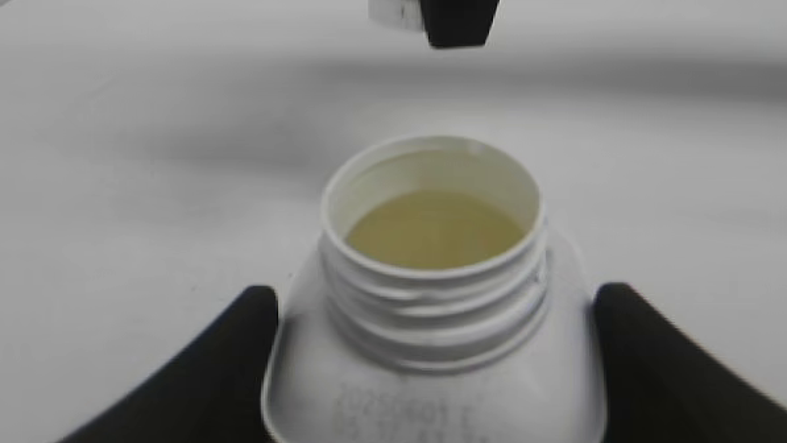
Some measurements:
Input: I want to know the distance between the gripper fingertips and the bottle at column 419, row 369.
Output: 2.9 cm
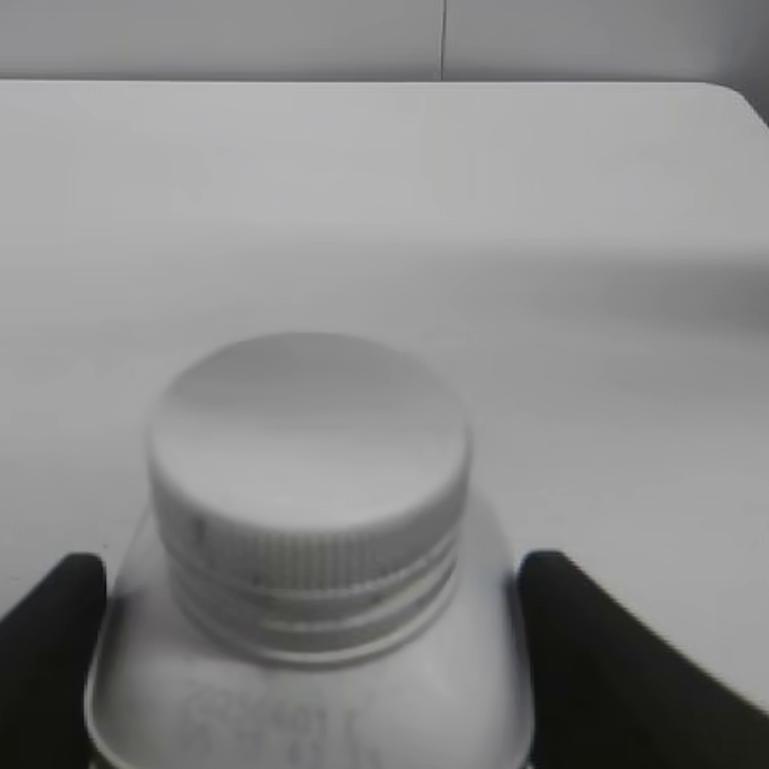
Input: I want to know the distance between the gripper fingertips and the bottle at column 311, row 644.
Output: 2.9 cm
